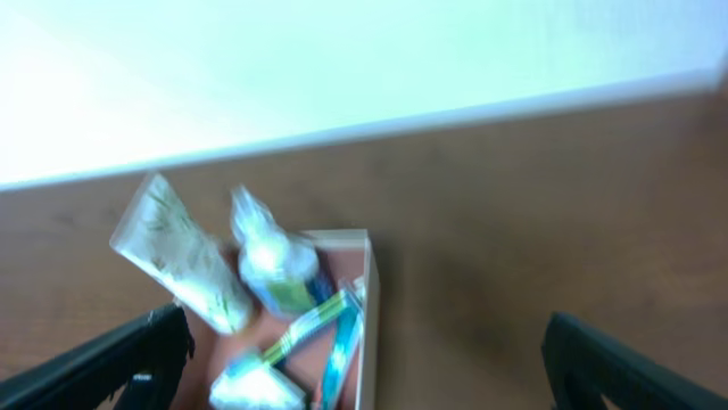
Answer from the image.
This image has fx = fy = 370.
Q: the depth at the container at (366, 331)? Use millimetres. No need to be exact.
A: The container at (366, 331) sits about 324 mm away.
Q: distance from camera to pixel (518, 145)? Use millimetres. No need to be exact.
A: Roughly 562 mm from the viewpoint.
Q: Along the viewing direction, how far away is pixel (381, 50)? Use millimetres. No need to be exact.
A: Estimated at 518 mm.
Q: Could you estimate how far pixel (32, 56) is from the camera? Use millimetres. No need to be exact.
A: 506 mm.
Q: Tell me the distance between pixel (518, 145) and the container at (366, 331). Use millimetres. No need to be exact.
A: approx 390 mm
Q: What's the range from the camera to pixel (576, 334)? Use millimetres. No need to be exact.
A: Its depth is about 81 mm.
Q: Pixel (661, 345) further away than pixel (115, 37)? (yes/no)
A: no
